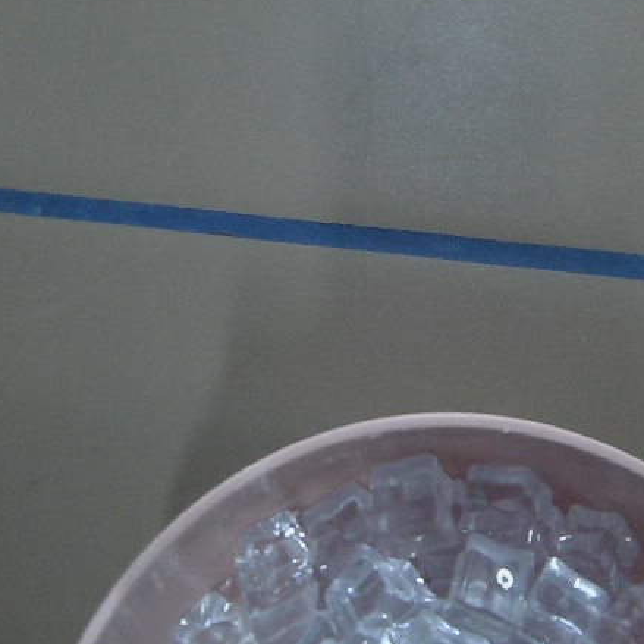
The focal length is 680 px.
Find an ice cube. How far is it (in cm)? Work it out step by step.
Pixel: (493, 571)
Opposite edges: (457, 565), (527, 589)
Size in the image = √((527 − 457)² + (589 − 565)²) = 74 px
Actual size ≈ 2.2 cm
Depth = focal length × actual size / size in the image = 680 × 2.2 / 74 = 20.2 cm
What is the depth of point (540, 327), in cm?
26.7
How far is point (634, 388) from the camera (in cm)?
26.3
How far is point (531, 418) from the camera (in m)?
0.262
